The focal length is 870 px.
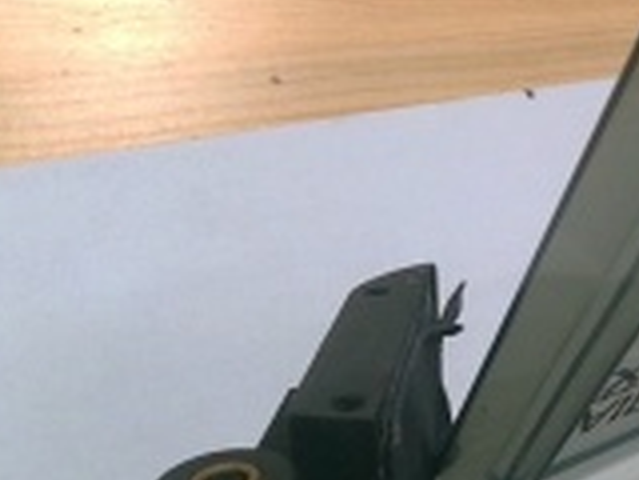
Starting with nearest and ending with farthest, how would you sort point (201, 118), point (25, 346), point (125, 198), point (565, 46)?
point (25, 346) < point (125, 198) < point (201, 118) < point (565, 46)

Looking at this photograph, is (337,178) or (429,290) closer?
(429,290)

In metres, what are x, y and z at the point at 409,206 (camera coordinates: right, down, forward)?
(0.022, -0.008, 0.208)

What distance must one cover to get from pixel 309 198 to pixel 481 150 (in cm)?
5.0

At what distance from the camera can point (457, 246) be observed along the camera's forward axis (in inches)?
8.01

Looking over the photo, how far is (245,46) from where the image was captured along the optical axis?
0.863 ft

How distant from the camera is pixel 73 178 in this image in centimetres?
19.5

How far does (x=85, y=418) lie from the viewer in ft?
0.535

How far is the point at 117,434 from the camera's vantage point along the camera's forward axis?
0.162 meters

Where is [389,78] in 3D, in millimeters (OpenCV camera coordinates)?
(22, -48, 268)

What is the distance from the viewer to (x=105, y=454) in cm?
15.9

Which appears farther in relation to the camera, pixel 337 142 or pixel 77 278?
pixel 337 142

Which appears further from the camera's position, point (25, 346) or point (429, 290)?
point (25, 346)

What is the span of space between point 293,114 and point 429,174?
51mm

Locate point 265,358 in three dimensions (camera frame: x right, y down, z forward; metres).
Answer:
(-0.010, 0.023, 0.176)

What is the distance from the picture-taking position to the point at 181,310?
0.591 ft

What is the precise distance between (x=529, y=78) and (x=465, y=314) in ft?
0.395

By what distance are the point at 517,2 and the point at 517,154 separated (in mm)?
102

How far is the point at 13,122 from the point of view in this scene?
0.230m

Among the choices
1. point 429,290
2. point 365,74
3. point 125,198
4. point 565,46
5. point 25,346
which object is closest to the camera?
point 429,290

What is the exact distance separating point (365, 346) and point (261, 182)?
12.0cm

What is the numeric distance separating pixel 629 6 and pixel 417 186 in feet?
0.535

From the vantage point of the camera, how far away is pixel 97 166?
0.651 ft
